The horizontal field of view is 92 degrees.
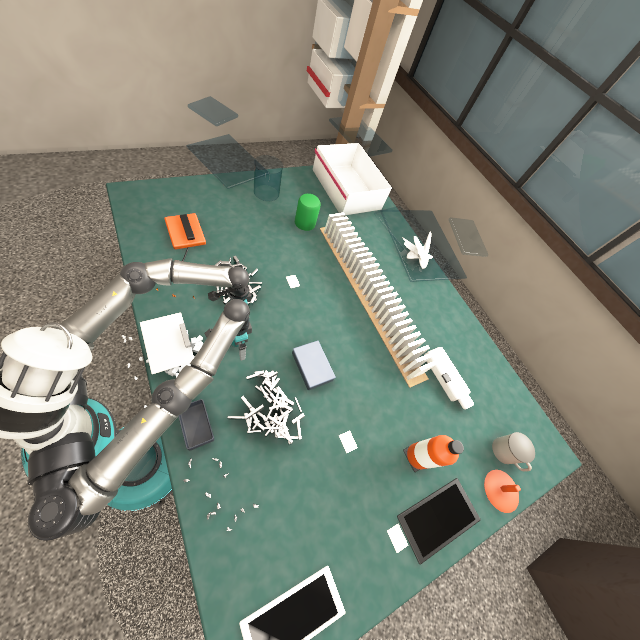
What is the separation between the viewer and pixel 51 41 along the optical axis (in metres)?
2.049

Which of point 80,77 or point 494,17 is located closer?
point 494,17

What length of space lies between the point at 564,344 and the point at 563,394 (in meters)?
0.404

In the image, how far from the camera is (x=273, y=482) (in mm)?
1073

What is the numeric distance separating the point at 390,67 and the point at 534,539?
121.68 inches

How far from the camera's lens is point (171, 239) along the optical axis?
145.4 centimetres

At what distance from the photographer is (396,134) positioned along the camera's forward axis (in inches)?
122.42

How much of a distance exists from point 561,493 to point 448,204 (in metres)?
2.365

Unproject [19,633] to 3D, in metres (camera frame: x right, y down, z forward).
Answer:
(-1.240, 1.293, 1.270)

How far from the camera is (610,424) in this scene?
2.092 meters

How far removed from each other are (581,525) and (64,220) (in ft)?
13.575

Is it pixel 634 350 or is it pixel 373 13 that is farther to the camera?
pixel 634 350

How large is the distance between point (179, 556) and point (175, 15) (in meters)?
3.401

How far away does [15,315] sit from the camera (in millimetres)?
1875

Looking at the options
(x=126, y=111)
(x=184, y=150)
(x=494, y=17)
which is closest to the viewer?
(x=494, y=17)

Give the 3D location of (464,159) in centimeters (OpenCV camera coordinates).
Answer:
(118.6, -131.7, 252.6)

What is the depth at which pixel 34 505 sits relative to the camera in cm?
62.2

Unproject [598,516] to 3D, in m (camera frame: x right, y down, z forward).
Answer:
(1.847, 1.303, 2.041)

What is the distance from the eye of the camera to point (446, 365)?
4.596 feet

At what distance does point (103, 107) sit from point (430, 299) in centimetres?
292.6

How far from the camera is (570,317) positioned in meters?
2.136

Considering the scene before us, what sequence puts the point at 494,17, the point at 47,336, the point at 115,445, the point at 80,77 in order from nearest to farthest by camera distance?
the point at 47,336 < the point at 115,445 < the point at 494,17 < the point at 80,77

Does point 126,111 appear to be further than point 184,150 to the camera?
No
